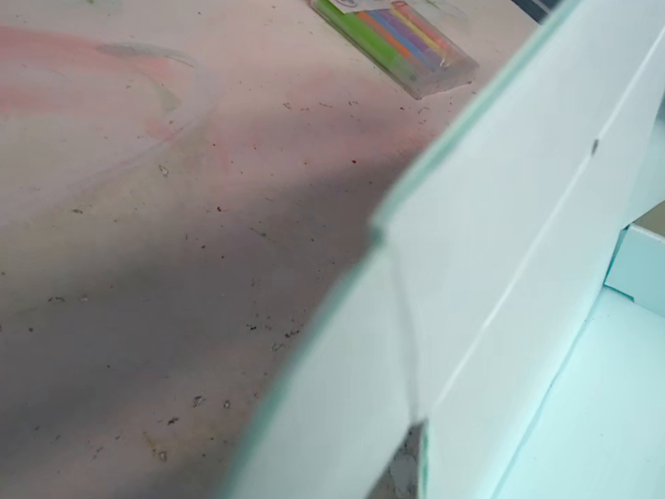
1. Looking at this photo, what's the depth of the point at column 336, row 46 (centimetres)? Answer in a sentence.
Measured from the camera, the point at column 336, row 46 is 43.6 centimetres away.
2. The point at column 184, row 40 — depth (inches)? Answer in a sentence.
The camera is separated from the point at column 184, row 40 by 14.7 inches.
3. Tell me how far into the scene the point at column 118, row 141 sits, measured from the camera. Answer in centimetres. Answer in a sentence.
From where the picture was taken, the point at column 118, row 141 is about 29.1 centimetres away.
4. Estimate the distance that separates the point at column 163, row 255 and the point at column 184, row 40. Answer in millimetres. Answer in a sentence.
The vector from the point at column 163, row 255 to the point at column 184, row 40 has a length of 192 millimetres.
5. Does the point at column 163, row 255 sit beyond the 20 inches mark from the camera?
Nope
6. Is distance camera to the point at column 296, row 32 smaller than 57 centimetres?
Yep
